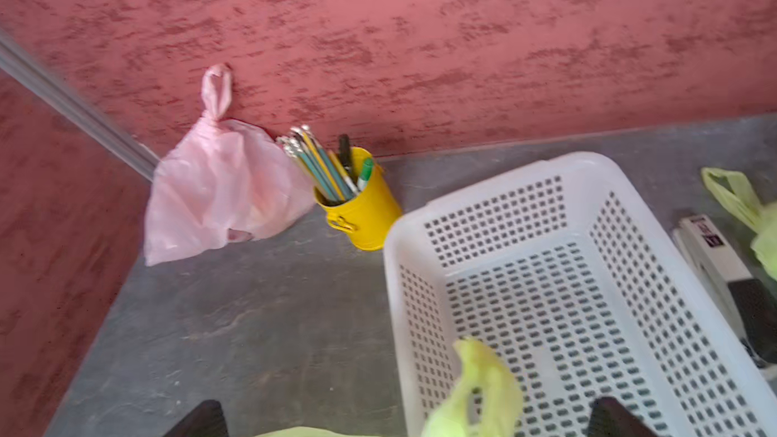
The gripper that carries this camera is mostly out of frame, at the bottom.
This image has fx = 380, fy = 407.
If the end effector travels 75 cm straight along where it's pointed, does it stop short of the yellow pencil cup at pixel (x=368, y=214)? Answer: no
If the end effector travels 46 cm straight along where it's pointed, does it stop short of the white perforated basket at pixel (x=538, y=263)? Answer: no
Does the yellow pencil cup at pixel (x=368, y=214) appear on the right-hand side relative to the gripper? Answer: no
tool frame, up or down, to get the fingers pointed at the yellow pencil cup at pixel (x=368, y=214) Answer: The gripper should go down.
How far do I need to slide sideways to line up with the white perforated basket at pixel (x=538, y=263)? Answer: 16.9 cm right or so.
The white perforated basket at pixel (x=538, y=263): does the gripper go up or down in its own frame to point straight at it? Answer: The gripper should go down.
